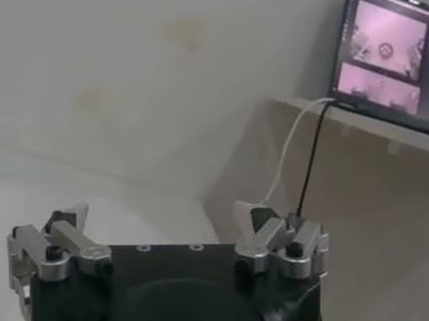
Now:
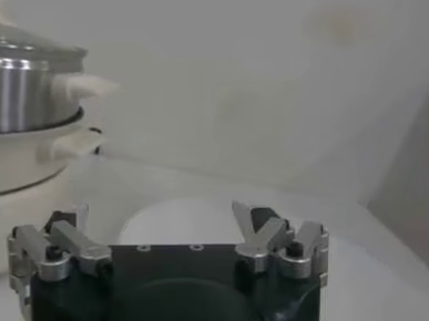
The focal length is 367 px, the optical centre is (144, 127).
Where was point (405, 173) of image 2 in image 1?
[233, 174]
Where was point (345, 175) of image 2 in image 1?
[184, 173]
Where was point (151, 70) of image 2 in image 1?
[8, 51]
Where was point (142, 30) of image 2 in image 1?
[2, 8]
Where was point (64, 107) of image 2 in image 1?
out of view
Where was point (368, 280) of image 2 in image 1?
hidden
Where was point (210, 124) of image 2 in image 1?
[63, 113]
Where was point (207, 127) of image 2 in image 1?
[61, 116]
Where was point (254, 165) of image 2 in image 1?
[103, 157]
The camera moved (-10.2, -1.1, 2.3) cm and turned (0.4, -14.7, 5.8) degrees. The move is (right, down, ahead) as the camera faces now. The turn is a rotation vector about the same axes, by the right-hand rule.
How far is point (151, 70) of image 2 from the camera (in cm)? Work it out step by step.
Match in image 1: (8, 51)
Lens distortion: small
Without the rotation = (8, 51) rotated by (-0.4, 14.7, -5.8) degrees = (101, 67)
Shift in x = 101 - 151 = -50 px
Pixels from centre = 101 - 144 = -43 px
Depth = (focal length * move right - pixels from centre * move ahead) / shift = (367 * (-10.2) - (-43) * 2.3) / (-50) = (-3743.4 - (-98.9)) / (-50) = -3644.5 / (-50) = 72.9 cm
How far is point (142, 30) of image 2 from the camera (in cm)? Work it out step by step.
Match in image 1: (2, 8)
Lens distortion: small
Without the rotation = (2, 8) rotated by (-0.4, 14.7, -5.8) degrees = (92, 28)
Shift in x = 92 - 142 = -50 px
Pixels from centre = 92 - 144 = -52 px
Depth = (focal length * move right - pixels from centre * move ahead) / shift = (367 * (-10.2) - (-52) * 2.3) / (-50) = (-3743.4 - (-119.6)) / (-50) = -3623.8 / (-50) = 72.5 cm
